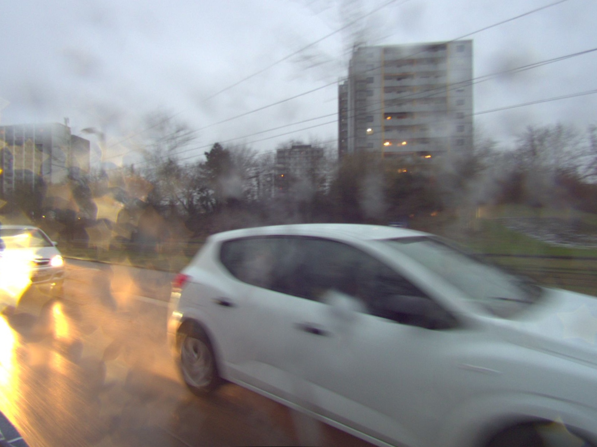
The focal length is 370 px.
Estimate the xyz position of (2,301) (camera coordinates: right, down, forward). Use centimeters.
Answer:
(-720, 185, 872)

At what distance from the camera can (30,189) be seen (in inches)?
1087

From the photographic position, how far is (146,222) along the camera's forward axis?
6787cm

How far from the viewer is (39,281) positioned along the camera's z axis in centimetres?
926

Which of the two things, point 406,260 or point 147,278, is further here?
point 147,278

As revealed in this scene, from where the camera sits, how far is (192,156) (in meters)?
13.9

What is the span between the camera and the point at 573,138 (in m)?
63.0

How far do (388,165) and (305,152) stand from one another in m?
9.77

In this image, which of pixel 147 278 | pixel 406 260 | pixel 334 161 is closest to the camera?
pixel 406 260

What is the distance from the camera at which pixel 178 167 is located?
14194 millimetres

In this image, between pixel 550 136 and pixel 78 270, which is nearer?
pixel 78 270

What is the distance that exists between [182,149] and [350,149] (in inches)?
478

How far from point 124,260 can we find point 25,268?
6271 mm

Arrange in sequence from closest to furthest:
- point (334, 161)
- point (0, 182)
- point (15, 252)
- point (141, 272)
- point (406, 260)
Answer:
point (406, 260) → point (15, 252) → point (141, 272) → point (334, 161) → point (0, 182)

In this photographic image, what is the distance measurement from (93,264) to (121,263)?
2.13 m

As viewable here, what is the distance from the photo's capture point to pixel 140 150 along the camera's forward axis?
14438mm

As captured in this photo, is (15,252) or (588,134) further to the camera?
(588,134)

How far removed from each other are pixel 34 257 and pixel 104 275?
285 centimetres

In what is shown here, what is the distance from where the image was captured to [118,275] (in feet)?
39.1

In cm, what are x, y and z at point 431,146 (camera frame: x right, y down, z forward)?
(2840, -1601, 8115)

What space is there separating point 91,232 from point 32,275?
237ft

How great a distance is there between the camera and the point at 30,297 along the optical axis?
9.06 metres

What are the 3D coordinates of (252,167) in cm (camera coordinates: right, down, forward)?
(-589, -698, 4766)
